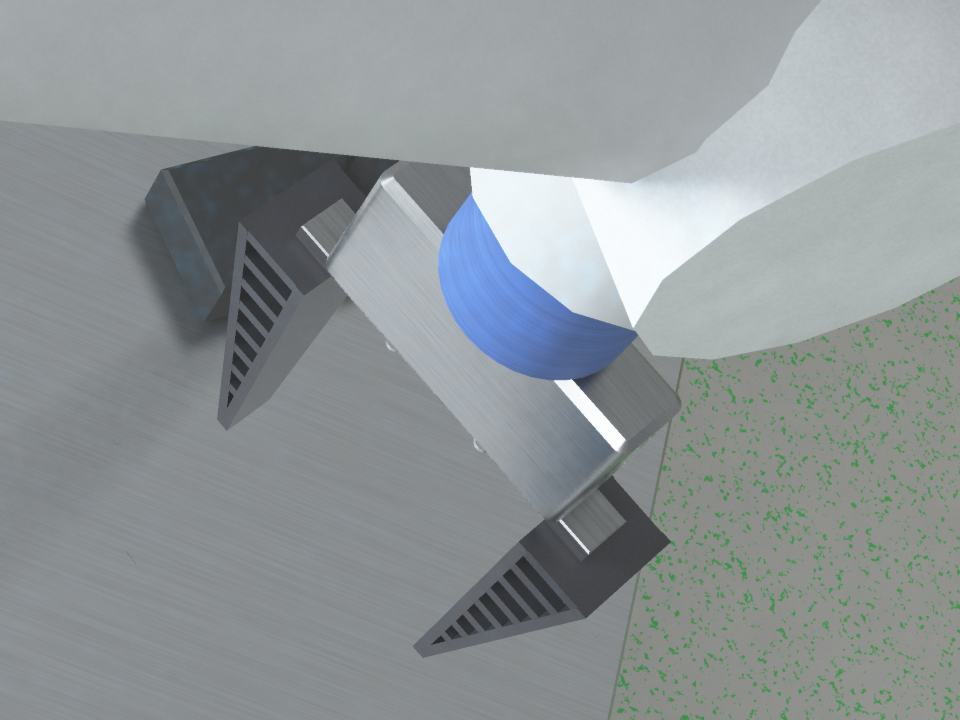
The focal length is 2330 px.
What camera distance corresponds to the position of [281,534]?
921mm

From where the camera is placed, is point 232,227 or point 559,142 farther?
point 232,227

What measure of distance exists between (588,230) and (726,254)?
0.062m

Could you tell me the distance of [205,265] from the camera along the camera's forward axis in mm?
931

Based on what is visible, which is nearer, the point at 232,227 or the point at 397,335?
the point at 397,335

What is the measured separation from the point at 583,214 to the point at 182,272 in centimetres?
50.4

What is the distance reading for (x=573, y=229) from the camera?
18.55 inches

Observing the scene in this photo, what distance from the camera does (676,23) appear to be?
37.4 centimetres

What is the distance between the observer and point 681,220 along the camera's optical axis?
16.05 inches

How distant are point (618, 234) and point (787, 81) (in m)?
0.047

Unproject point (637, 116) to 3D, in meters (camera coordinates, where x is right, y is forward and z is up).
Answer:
(0.026, 0.384, 0.040)

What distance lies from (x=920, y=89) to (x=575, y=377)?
0.166 m

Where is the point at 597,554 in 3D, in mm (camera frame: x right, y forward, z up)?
(30, 594, -50)

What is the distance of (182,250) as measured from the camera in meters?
0.945

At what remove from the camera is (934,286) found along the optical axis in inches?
18.77

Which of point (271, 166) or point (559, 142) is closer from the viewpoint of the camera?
point (559, 142)

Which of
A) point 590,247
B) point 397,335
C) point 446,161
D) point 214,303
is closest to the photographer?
point 446,161

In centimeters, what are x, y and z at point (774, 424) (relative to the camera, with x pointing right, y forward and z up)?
(25.1, 199.0, -5.5)

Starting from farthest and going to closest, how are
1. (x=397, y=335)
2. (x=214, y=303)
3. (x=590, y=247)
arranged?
(x=214, y=303) > (x=397, y=335) > (x=590, y=247)

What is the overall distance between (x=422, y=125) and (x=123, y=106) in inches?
2.14

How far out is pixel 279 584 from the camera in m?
0.911

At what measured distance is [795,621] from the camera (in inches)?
75.20

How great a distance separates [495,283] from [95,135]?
0.483m
